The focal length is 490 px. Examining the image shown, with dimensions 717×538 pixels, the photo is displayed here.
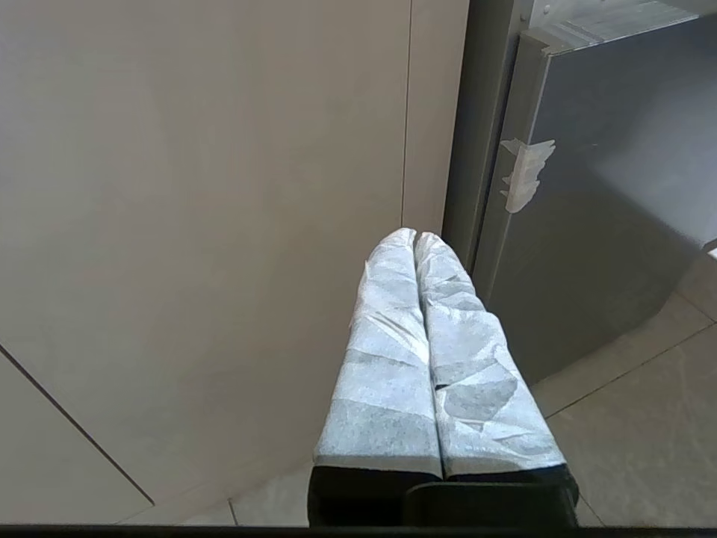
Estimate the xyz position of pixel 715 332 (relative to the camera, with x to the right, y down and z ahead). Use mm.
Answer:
(880, 156, 1171)

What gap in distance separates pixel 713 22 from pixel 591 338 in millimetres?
686

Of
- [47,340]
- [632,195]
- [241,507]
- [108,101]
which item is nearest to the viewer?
[108,101]

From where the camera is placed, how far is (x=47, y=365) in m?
0.528

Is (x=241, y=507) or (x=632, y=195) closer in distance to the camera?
(x=632, y=195)

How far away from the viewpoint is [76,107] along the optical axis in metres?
0.378

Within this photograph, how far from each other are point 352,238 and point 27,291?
1.128 ft

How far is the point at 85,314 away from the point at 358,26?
39.1 centimetres

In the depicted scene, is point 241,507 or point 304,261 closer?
point 304,261

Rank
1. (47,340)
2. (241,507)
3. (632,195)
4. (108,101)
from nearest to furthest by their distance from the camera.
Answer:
(108,101) → (47,340) → (632,195) → (241,507)

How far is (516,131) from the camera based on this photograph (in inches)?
20.73

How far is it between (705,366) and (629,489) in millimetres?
388

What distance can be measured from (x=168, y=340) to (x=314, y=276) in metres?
0.190

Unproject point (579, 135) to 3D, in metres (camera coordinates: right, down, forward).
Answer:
(0.249, -0.151, 0.545)

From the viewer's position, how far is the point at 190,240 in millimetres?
506

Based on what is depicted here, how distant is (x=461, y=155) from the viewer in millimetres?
621

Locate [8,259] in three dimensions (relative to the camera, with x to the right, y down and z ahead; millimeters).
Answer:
(-306, -8, 432)

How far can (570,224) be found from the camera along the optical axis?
66.9cm

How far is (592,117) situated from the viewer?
534 mm

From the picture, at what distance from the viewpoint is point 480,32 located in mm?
514

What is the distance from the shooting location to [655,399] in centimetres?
105.6

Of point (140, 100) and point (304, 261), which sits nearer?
point (140, 100)

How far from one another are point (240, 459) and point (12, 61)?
70.3 cm
